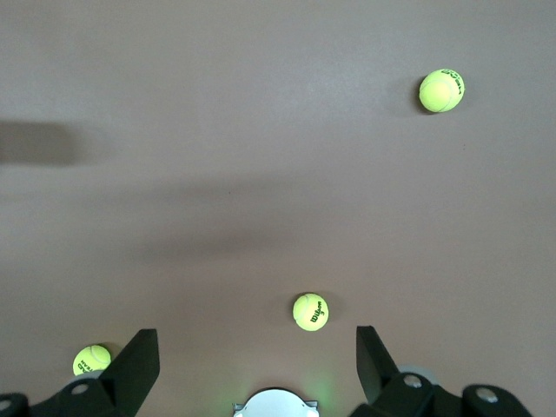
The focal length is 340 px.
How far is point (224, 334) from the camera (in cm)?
69.7
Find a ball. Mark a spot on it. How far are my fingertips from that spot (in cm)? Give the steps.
Where the fingertips would meet: at (258, 332), depth: about 16.4 cm
Ball: at (443, 87), depth: about 51.8 cm
Ahead = object depth - fingertip depth = 51.8 - 16.4 = 35.4 cm
Right of the fingertips: about 26.4 cm
Down from the fingertips: about -25.0 cm
Straight-line distance = sqrt(ahead^2 + right^2 + down^2) = sqrt(35.4^2 + 26.4^2 + (-25.0)^2) = 50.7 cm
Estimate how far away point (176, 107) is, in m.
0.590
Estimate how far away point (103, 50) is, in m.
0.570
